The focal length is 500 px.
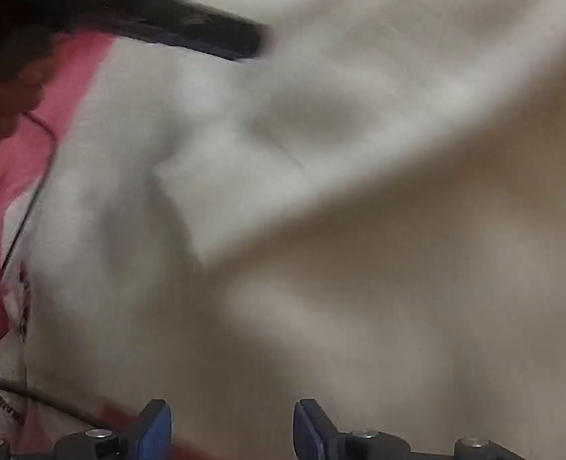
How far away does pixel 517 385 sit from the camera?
157 mm

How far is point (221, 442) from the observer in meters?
0.21

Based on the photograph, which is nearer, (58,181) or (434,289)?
(434,289)

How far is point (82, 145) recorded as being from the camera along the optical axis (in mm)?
364

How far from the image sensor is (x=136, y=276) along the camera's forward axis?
276 millimetres

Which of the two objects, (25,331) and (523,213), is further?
(25,331)

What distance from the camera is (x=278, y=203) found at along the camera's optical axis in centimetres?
23.7

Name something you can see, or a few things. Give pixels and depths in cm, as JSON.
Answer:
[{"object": "sweater", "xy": [440, 180], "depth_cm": 20.3}]

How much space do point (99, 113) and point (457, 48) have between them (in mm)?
270

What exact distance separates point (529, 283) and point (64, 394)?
261 millimetres

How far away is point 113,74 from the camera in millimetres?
378

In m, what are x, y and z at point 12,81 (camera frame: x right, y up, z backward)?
(-0.117, 0.070, -0.191)

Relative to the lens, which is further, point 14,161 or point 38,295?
point 14,161

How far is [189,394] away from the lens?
0.747ft

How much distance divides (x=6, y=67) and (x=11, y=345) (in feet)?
0.74

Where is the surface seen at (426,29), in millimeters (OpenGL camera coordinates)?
(77, 108, -242)

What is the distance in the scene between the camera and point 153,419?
0.10 metres

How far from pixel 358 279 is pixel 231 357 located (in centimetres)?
6.9
